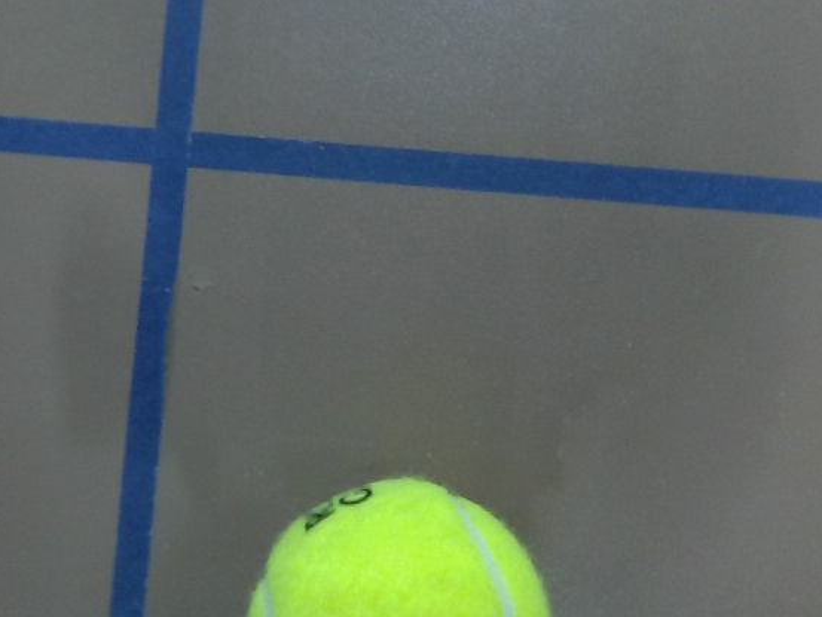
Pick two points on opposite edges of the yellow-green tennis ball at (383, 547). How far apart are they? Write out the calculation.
Real size ≈ 5.6 cm
Edge pixels: (275, 547), (522, 547)
Apparent size = 522 - 275 = 247 px
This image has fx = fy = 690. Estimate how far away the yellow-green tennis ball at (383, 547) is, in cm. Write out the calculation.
Distance = focal length * real size / apparent size = 690 * 5.6 / 247 = 15.6 cm
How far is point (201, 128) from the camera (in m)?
0.193
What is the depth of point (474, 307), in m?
0.192
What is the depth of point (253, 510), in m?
0.194
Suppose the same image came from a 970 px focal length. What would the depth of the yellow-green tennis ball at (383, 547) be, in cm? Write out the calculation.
Distance = focal length * real size / apparent size = 970 * 5.6 / 247 = 22.0 cm
